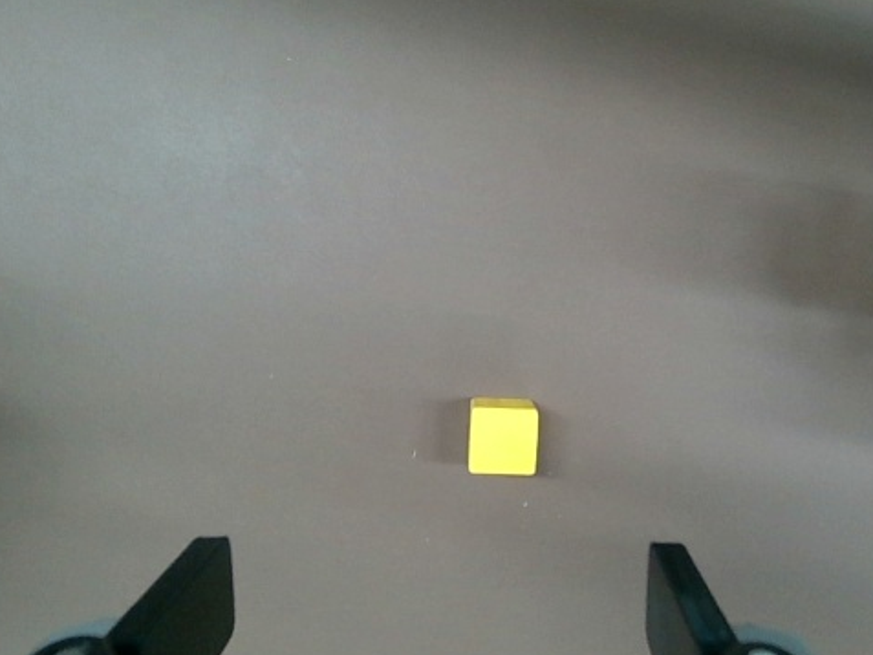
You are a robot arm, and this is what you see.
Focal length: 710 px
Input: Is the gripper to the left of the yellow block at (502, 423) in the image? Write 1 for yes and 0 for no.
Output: 1
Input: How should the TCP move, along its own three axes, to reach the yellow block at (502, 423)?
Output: right 2.1 cm / down 7.1 cm / forward 35.4 cm
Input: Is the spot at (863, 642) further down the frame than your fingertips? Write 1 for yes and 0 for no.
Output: 1
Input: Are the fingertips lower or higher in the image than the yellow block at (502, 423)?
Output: lower
